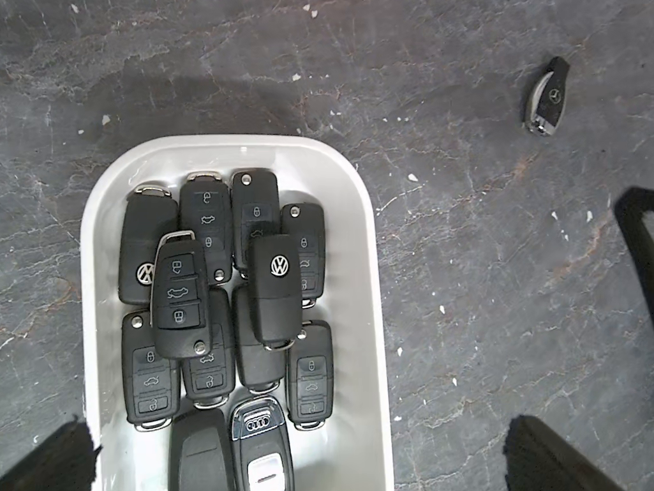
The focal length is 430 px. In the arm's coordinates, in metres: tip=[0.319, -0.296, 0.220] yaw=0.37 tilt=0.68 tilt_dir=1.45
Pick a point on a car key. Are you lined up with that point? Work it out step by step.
Car key: pixel (205, 195)
Where the gripper would land if lowered straight down: (197, 335)
Gap right in the picture ≈ 0.006 m
Gap up in the picture ≈ 0.080 m
Picture right, in the arm's axes = (cos(yaw), sin(yaw)) = (cos(0.37), sin(0.37)) = (0.932, 0.362)
Picture up, in the arm's axes = (-sin(yaw), cos(yaw)) = (-0.362, 0.932)
Move = gap right × picture right + gap up × picture up = 0.006 × (0.932, 0.362) + 0.080 × (-0.362, 0.932) = (-0.023, 0.077) m
Target = tip + move = (0.319, -0.296) + (-0.023, 0.077) = (0.296, -0.219) m
Distance to move = √((-0.023)² + 0.077²) = 0.080 m
Lined up (within 0.02 m)? 0.080 ≥ 0.02, so no
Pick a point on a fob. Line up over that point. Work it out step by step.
Fob: pixel (260, 429)
Where the gripper would land if lowered straight down: (197, 335)
Gap right in the picture ≈ 0.045 m
Gap up in the picture ≈ -0.063 m
Picture right, in the arm's axes = (cos(yaw), sin(yaw)) = (cos(0.37), sin(0.37)) = (0.932, 0.362)
Picture up, in the arm's axes = (-sin(yaw), cos(yaw)) = (-0.362, 0.932)
Move = gap right × picture right + gap up × picture up = 0.045 × (0.932, 0.362) + (-0.063) × (-0.362, 0.932) = (0.065, -0.042) m
Target = tip + move = (0.319, -0.296) + (0.065, -0.042) = (0.384, -0.338) m
Distance to move = √(0.065² + (-0.042)²) = 0.077 m
Lined up before the move (within 0.02 m)? 0.077 ≥ 0.02, so no
